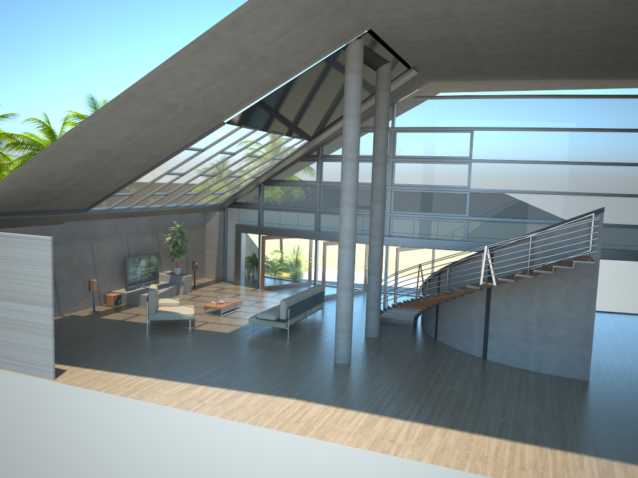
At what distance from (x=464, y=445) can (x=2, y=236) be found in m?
9.30

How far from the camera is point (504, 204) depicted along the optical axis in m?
16.8

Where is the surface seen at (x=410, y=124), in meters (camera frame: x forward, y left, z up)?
(17.46, -2.88, 3.61)

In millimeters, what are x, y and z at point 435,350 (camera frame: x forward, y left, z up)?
(13316, -2815, -2695)

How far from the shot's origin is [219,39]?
357 inches

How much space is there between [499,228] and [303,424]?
1031 centimetres

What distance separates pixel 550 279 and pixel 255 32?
25.5 feet

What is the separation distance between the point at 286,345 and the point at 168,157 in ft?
17.6

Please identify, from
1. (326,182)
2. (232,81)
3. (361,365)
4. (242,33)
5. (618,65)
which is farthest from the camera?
(326,182)

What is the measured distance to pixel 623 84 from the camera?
1631 centimetres

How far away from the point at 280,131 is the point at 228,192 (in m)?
4.90

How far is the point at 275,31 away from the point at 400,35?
3.38 m

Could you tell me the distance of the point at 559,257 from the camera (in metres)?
11.6

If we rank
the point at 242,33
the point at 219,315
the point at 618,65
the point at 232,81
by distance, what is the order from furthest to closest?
the point at 219,315, the point at 618,65, the point at 232,81, the point at 242,33

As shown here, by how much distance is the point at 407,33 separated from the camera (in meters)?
11.6

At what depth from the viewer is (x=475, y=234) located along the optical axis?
1711 cm

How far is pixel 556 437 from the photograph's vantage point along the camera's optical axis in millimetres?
8857

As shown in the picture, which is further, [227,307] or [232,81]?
[227,307]

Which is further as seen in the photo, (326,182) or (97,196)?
(326,182)

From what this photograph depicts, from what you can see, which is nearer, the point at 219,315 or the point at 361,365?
the point at 361,365

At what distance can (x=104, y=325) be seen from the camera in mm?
14526

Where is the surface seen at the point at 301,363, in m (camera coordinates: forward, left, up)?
(12.03, 0.37, -2.72)

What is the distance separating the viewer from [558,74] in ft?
49.9
